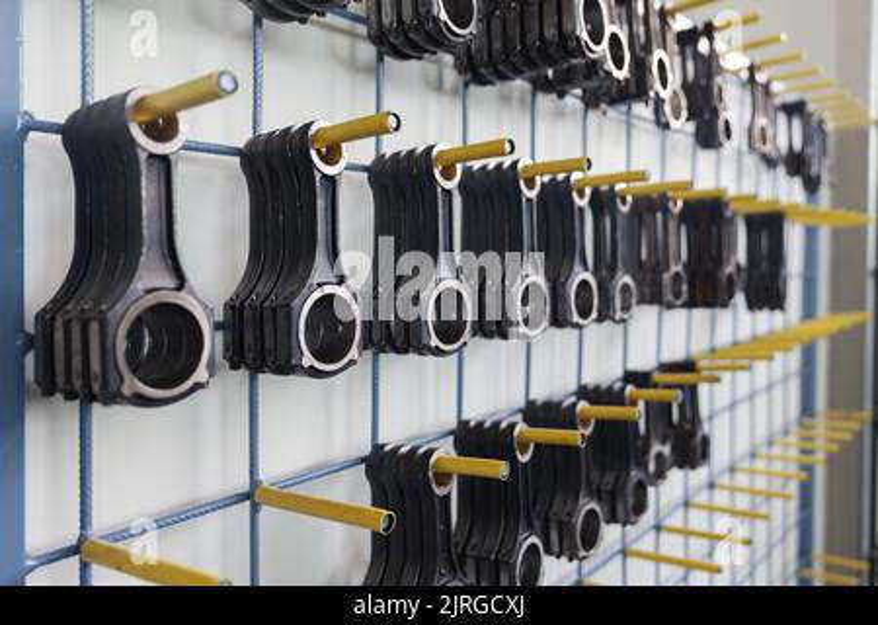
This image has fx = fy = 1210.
How far does the camera sit from the blue vertical support at (252,375), in cm? Just the number.
101.9
How far does the camera sit from the silver metal ring at (125,329), in cm? Just the number.
84.0
How far does the camera sit from pixel (112,47), in cm? Just the number.
93.9
How far does the camera sit from pixel (153,67), in cm? Just the number.
96.7
How far does the camera sit from the yellow peg at (143,565), in cm? Just the number.
84.7
How far does the camera sit from the blue metal frame post at (806,385), in cm? Just the number.
245.2
